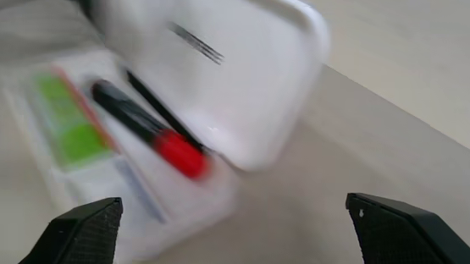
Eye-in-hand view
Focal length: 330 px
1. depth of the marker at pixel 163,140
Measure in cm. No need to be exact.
20 centimetres
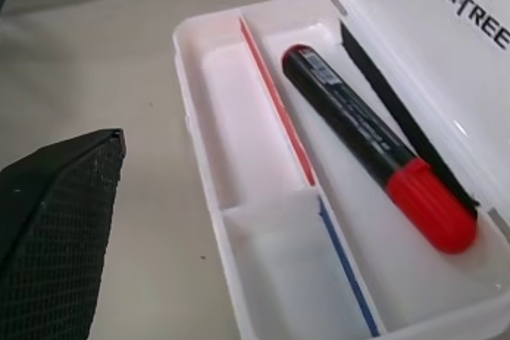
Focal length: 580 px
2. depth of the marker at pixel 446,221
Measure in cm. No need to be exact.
19 centimetres
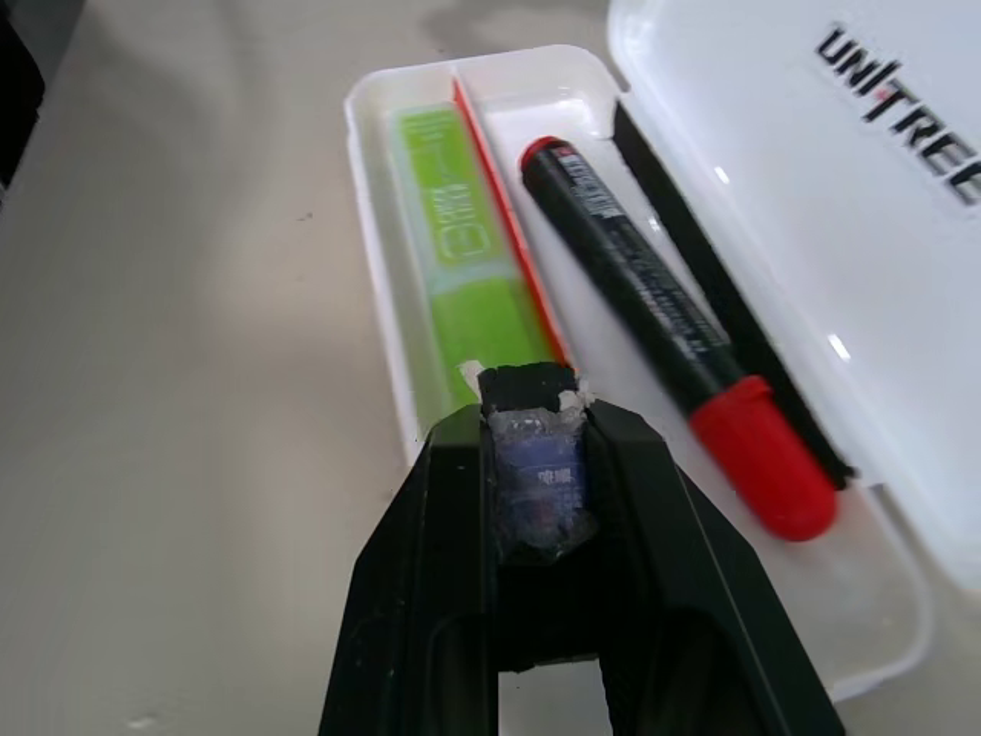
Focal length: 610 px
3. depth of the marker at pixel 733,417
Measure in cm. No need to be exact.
13 centimetres
